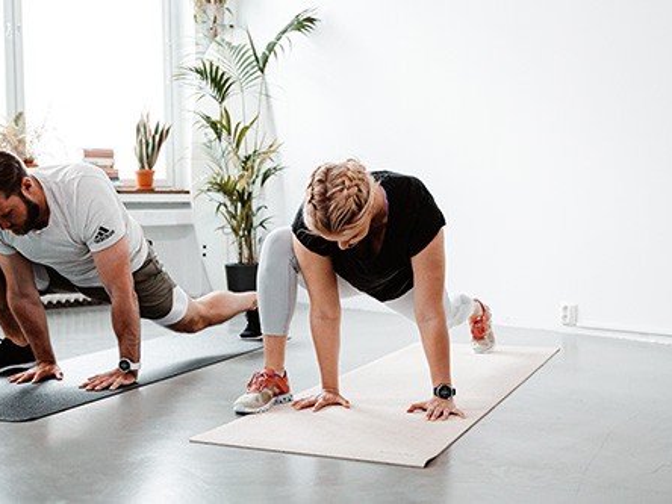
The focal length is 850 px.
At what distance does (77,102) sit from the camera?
5666mm

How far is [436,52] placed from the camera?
4613mm

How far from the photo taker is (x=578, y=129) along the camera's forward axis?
160 inches

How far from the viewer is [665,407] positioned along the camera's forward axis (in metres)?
2.63

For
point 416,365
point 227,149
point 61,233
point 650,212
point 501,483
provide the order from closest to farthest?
point 501,483 < point 61,233 < point 416,365 < point 650,212 < point 227,149

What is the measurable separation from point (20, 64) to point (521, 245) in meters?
3.37

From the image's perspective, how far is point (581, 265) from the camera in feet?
13.5

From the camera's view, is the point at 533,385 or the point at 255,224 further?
the point at 255,224

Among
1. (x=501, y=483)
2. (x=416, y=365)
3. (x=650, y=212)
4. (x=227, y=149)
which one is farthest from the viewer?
(x=227, y=149)

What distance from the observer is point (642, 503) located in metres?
1.75

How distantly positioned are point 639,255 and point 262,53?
272 cm

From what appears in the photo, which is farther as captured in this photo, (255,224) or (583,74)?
(255,224)

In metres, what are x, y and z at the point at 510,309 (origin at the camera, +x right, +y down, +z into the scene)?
(0.90, 0.30, 4.40)

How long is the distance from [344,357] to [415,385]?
2.04 feet

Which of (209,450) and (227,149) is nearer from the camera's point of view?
(209,450)

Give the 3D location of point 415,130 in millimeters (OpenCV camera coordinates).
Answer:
(442, -676, 4752)

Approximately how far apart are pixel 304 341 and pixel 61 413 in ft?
5.02

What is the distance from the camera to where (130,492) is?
5.86 feet

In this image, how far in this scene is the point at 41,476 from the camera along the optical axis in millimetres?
1896

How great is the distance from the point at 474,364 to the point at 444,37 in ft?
6.81

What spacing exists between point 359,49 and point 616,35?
62.9 inches

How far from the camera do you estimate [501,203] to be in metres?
4.40

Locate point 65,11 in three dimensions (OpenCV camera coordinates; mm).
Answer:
(-1832, -1634, 5642)
